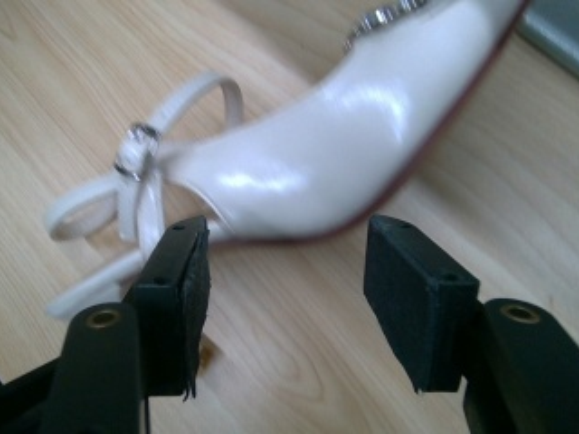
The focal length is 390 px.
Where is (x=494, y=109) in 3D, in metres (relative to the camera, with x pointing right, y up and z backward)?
(0.097, 0.051, -0.195)

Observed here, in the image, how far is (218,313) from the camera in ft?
0.616

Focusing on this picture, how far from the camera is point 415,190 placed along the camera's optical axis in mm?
191

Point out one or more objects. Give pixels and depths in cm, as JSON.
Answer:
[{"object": "strap", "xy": [145, 170], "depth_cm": 13.1}, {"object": "pale shoe", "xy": [308, 163], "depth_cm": 12.5}]

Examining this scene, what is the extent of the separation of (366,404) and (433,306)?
126 millimetres

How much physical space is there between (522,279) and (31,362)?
0.785ft

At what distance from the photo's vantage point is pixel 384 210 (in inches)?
7.49

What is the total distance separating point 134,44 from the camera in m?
0.213

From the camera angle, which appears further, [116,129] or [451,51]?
[116,129]

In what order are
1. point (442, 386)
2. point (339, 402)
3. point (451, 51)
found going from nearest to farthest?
point (442, 386), point (451, 51), point (339, 402)

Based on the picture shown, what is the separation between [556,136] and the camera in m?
0.191

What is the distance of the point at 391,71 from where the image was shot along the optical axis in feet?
0.406

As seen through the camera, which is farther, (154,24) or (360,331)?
(154,24)

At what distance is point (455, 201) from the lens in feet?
0.621

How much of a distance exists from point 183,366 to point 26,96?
0.705 ft

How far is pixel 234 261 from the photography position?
0.191 m

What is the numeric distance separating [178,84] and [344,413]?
18.3 cm

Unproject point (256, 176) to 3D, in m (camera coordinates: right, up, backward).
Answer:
(-0.011, 0.013, -0.128)
